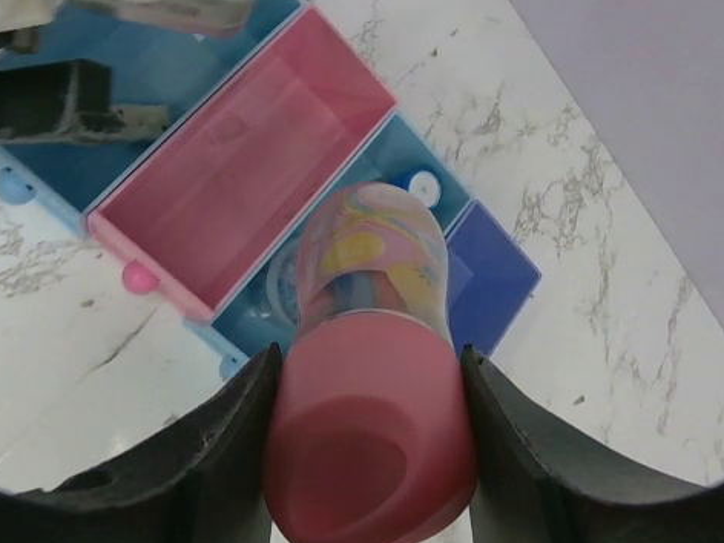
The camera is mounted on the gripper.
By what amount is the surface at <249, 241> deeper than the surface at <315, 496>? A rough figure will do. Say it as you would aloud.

twenty-seven centimetres

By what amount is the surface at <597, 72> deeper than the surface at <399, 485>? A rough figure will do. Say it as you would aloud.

thirty-seven centimetres

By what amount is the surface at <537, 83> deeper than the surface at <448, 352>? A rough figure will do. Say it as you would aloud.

thirty-seven centimetres

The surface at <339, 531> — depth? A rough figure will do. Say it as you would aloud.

eleven centimetres

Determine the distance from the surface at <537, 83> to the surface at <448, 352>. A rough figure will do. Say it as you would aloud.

forty-two centimetres

